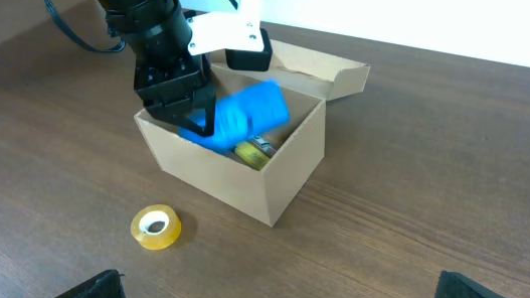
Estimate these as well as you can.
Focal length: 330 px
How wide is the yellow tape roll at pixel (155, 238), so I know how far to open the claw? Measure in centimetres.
5.3 centimetres
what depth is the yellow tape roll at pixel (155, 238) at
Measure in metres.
0.381 metres
